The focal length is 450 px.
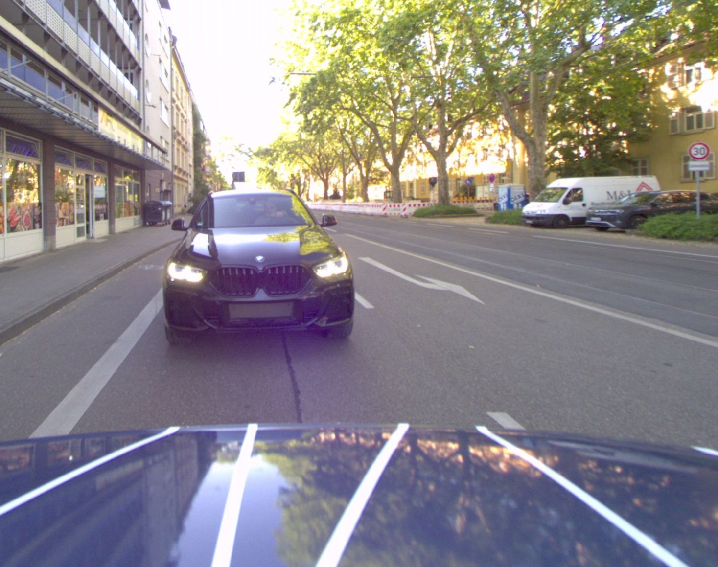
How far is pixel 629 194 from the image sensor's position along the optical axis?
23.2m

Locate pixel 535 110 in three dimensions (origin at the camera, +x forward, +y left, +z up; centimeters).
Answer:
(2579, -921, 945)

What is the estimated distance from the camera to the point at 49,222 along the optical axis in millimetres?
10269

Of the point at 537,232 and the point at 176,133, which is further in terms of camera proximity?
the point at 176,133

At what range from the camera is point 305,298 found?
4207 millimetres

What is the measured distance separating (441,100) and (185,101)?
83.4 ft

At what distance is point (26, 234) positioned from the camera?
9.25 metres

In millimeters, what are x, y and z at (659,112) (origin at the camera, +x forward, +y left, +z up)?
(33264, -19066, 11522)

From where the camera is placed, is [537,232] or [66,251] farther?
[537,232]

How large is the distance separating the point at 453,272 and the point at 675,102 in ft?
99.2

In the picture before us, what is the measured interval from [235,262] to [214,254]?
0.36 metres

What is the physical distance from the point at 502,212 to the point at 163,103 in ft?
75.7

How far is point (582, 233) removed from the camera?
2139cm

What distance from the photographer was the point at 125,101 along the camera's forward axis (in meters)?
17.7

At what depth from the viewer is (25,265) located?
29.7 feet

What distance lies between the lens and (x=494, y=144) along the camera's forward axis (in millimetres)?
50016

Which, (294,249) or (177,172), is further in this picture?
(177,172)

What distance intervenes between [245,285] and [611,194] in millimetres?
22877

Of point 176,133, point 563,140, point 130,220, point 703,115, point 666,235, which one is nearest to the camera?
point 666,235

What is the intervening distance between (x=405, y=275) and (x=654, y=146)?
3170 cm

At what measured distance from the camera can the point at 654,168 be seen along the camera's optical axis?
34377 millimetres

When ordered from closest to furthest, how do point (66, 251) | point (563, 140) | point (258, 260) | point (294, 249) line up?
point (258, 260) < point (294, 249) < point (66, 251) < point (563, 140)

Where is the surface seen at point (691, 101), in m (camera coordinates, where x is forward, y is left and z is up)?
(31.27, -19.65, 11.42)
